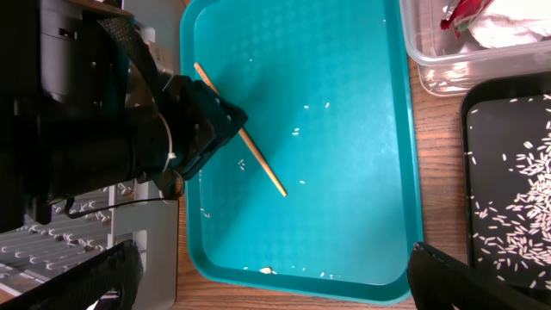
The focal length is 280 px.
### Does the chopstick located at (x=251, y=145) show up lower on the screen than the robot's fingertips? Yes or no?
No.

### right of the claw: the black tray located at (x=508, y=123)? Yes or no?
Yes.

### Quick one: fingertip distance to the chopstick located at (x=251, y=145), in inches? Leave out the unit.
11.0

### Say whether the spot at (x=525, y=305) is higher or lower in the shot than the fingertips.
Lower.

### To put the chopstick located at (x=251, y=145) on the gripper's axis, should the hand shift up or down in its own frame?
down

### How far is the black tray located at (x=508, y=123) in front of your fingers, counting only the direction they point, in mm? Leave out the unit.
168

